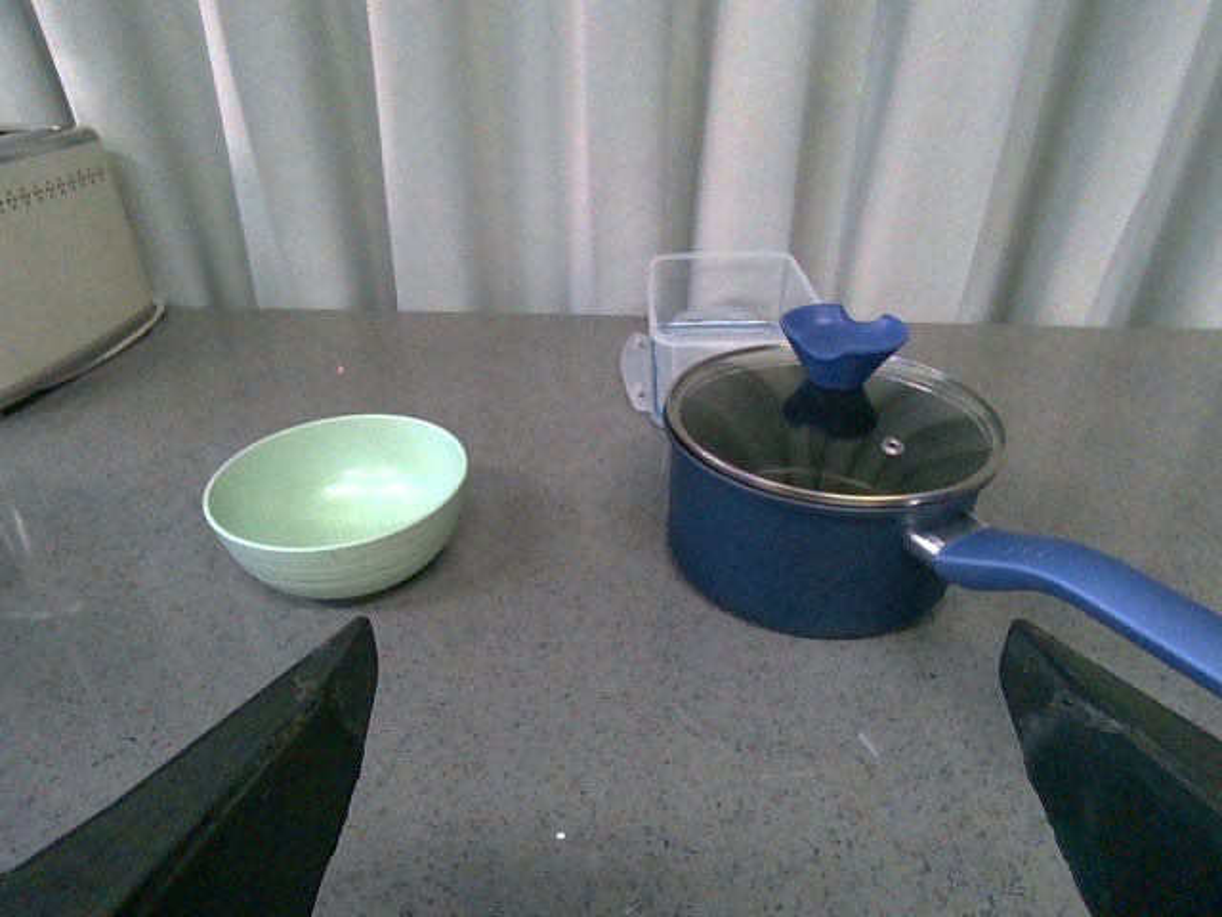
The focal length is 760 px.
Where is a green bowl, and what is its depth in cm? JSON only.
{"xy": [333, 507], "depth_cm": 44.8}
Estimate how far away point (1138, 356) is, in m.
0.686
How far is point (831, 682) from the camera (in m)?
0.349
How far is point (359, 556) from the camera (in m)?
0.358
